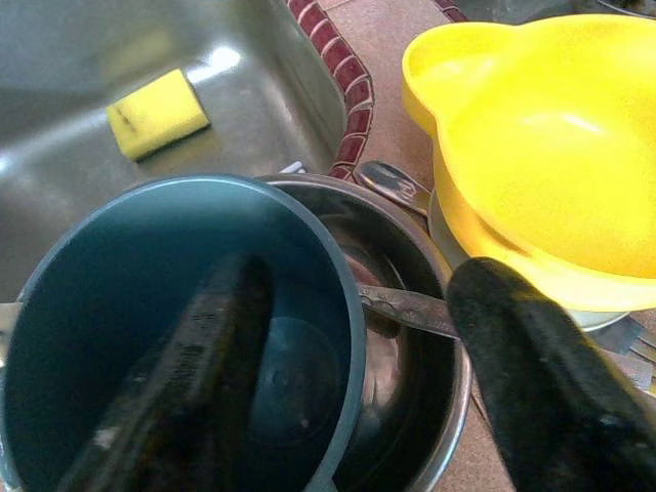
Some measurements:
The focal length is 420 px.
Give me the difference in range between point (x=400, y=410) and point (x=499, y=356), the first being farther. In cm, please.
That's about 8.0 centimeters.
Measure point (x=453, y=410) to point (x=400, y=410), straight line. In cm, please.
The distance is about 3.1 centimeters.
Which one is closer to the lens, point (x=559, y=148) or point (x=453, y=410), in this image?
Going with point (x=453, y=410).
If I'm looking through this camera, how far away is point (x=92, y=194) (cm)?
It's about 43.7 centimeters away.
I'd like to know which is nearer the camera: point (x=27, y=127) or point (x=540, y=316).
Point (x=540, y=316) is nearer the lens.
Based on this photo, what's the distance between point (x=92, y=194) and point (x=540, y=316) (cm)?
approx 47.2 centimeters
